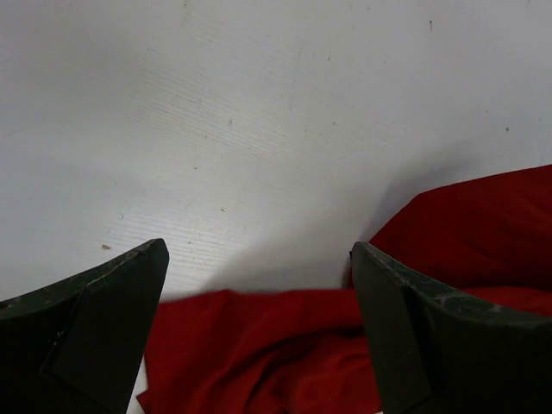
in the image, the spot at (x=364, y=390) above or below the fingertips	below
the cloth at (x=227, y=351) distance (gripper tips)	193 mm
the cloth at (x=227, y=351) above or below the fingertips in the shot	below
